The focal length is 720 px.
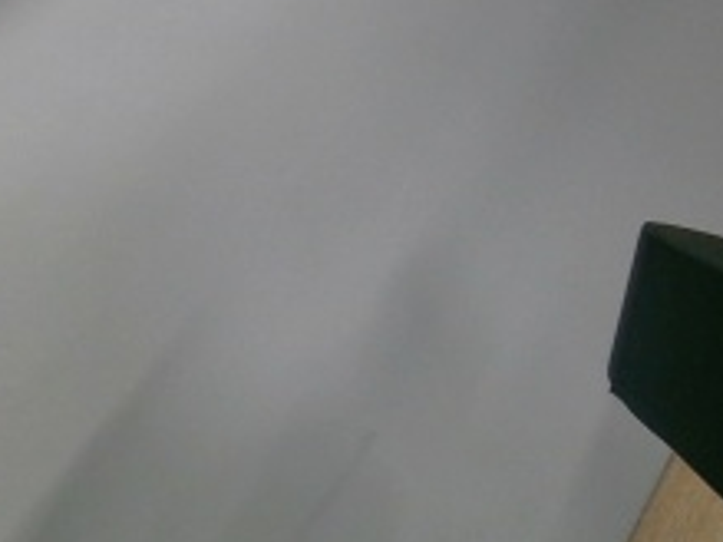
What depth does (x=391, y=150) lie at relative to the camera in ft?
0.558

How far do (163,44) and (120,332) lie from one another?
0.268 ft

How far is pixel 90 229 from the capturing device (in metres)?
0.148

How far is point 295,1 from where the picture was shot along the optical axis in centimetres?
19.2

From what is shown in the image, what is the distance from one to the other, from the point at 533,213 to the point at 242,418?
7.9 cm

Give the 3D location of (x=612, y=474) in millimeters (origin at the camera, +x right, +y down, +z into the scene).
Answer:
(44, 36, 138)

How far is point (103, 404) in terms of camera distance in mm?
130

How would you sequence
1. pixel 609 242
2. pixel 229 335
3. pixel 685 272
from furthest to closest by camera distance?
1. pixel 609 242
2. pixel 229 335
3. pixel 685 272

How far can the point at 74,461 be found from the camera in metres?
0.123

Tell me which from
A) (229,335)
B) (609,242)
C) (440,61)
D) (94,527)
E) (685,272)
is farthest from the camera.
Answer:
(440,61)

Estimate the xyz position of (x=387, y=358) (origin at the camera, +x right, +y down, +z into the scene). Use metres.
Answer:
(0.004, 0.017, 0.143)

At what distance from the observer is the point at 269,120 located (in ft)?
0.558

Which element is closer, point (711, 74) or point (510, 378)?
point (510, 378)

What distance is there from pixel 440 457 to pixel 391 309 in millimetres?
31

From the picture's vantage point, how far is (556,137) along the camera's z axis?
179 millimetres

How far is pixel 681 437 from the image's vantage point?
86 millimetres

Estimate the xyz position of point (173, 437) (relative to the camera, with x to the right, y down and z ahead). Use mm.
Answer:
(-35, 31, 129)

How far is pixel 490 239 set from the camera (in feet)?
0.529

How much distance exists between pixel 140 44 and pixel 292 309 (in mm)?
85

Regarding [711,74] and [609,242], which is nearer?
[609,242]

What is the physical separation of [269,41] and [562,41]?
0.076 m

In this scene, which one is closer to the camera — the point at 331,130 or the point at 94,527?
the point at 94,527

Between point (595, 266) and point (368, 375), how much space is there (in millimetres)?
56
